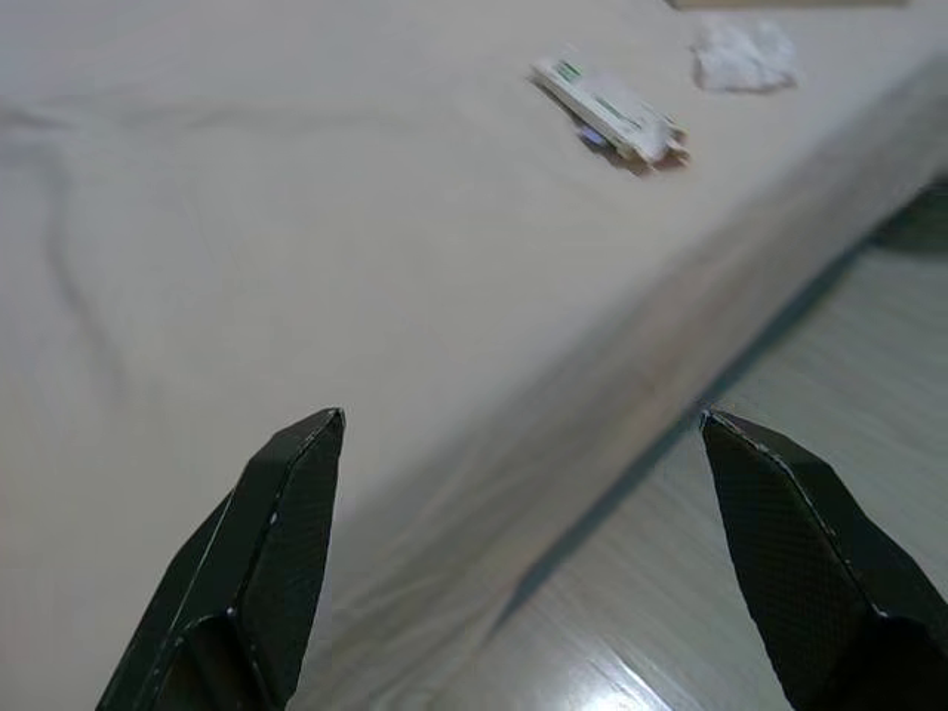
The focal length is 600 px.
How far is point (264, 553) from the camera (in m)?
0.072
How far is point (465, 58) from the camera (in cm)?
47.8
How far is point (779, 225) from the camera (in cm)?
41.9
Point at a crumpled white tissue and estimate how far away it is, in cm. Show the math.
Pixel: (747, 52)
Endpoints: (693, 54), (794, 54)
Span in pixels = 794 - 693 = 101 px
Real span ~ 7.9 cm
Depth = focal length * real span / span in pixels = 600 * 7.9 / 101 = 46.9 cm
